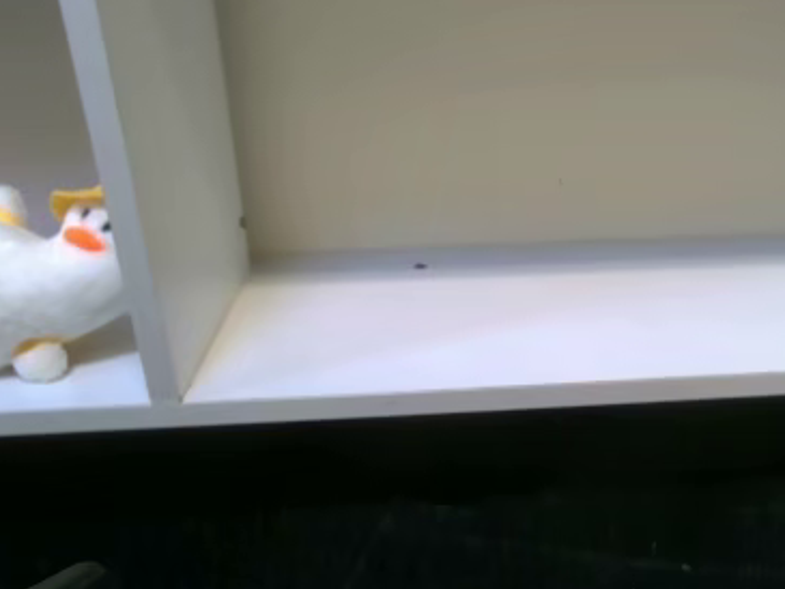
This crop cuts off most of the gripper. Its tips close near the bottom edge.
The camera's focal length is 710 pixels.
Query: Relative to my fingertips, how far to the side is the divider @ <140, 13> (cm)?
Result: Best guess: 13 cm left.
Query: How far away along the pointing direction is the divider @ <140, 13> from the gripper fingertips (cm)?
Result: Something like 24 cm.
